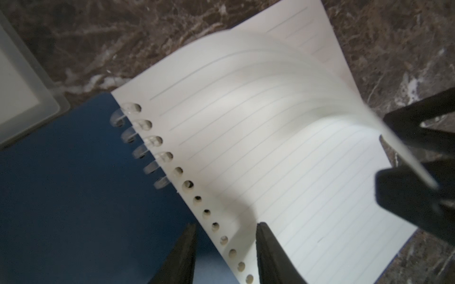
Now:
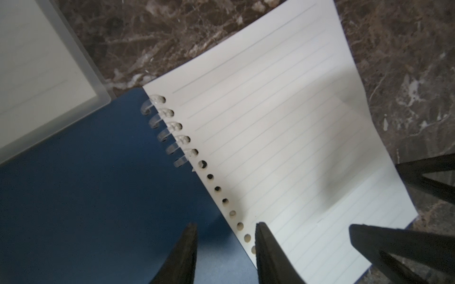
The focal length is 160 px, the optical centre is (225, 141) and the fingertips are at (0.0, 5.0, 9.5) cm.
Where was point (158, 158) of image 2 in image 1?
[136, 179]
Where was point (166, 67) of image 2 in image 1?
[133, 66]
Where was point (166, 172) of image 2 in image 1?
[146, 195]
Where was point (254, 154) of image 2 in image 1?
[247, 169]
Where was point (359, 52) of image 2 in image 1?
[357, 48]
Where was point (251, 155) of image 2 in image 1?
[244, 170]
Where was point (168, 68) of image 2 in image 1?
[136, 68]
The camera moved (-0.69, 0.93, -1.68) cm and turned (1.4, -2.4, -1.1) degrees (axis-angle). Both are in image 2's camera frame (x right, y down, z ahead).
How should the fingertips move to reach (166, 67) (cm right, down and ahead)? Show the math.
Match in image 1: (133, 66)
Lens distortion: small
Corrected for the turn = (133, 66) rotated by (-1.4, 2.4, 1.1) degrees = (144, 71)
Shift in x = 144 - 166 = -22 px
Pixels from centre = 144 - 225 = -81 px
Depth = (focal length * move right - pixels from centre * move ahead) / shift = (160 * (-0.69) - (-81) * (-1.68)) / (-22) = (-110.4 - 136.08) / (-22) = -246.48 / (-22) = 11.2 cm
Right of the camera ≈ -4.2 cm
Down from the camera ≈ -4.8 cm
Offset = (right, down, depth) - fingertips = (-4.2, -4.8, 11.2) - (0.0, 5.0, 9.5) = (-4.2, -9.8, 1.7) cm
If I closed now, would that point be between the fingertips? no
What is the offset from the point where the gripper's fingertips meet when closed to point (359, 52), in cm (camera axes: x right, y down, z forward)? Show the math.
Match in image 1: (357, 48)
Lens distortion: small, but non-square pixels can throw off triangulation
Estimated depth ≈ 14.4 cm
Right of the camera ≈ 12.1 cm
Down from the camera ≈ -7.5 cm
Offset = (right, down, depth) - fingertips = (12.1, -7.5, 14.4) - (0.0, 5.0, 9.5) = (12.1, -12.5, 4.9) cm
If I closed now, would that point be between the fingertips? no
